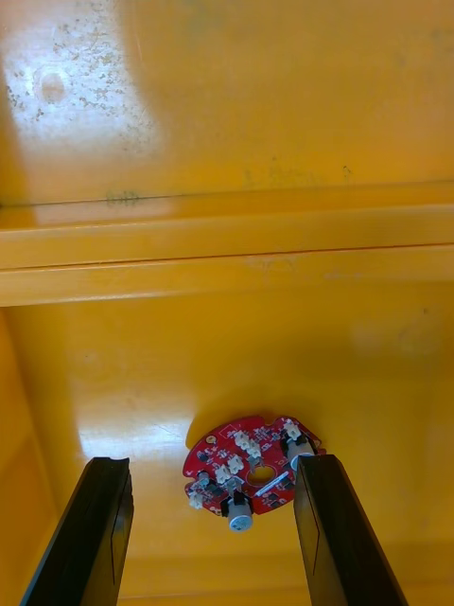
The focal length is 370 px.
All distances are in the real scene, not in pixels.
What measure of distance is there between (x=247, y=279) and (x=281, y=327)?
3.33 inches

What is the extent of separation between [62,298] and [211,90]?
12.3 centimetres

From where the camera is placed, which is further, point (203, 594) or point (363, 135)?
point (203, 594)

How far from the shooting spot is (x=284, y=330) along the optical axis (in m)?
0.223

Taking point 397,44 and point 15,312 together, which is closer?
point 397,44

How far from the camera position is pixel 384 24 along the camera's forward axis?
0.175m

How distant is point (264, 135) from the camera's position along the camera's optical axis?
0.190m

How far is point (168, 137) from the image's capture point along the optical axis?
0.622 feet

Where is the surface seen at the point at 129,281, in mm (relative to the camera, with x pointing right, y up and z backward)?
(-35, 5, -147)

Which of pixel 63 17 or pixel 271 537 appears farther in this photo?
pixel 271 537

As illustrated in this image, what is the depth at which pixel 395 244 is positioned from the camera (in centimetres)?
14.3

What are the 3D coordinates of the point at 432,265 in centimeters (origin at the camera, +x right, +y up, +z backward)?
(8.4, 1.1, -14.4)

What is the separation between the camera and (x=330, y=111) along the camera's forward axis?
0.186 meters

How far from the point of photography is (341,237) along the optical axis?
14.2 centimetres

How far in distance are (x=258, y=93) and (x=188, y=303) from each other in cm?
11.7

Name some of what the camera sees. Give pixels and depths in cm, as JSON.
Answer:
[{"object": "round red circuit board", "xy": [247, 469], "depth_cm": 24.1}]

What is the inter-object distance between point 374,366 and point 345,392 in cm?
2.4

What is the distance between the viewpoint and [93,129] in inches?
7.38
